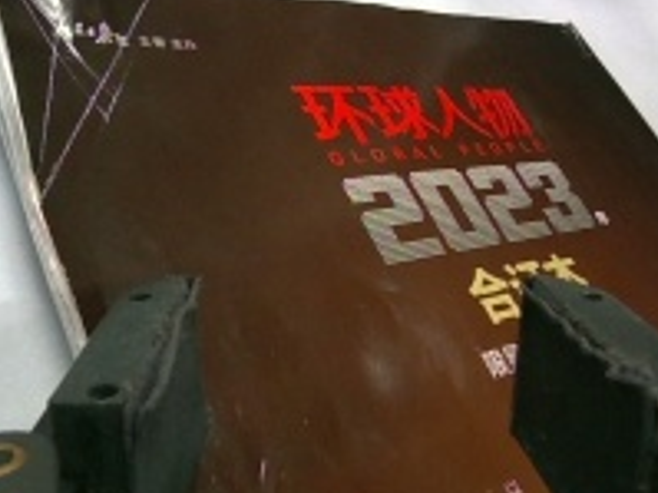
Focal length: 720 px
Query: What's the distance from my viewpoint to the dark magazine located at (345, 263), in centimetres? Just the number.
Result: 14.6
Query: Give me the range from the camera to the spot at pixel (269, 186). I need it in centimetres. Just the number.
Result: 14.7
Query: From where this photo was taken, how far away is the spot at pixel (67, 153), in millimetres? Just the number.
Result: 123
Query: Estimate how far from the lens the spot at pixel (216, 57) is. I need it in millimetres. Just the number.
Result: 162
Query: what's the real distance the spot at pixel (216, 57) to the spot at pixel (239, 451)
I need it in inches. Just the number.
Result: 3.6
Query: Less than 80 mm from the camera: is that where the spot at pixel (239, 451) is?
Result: No.
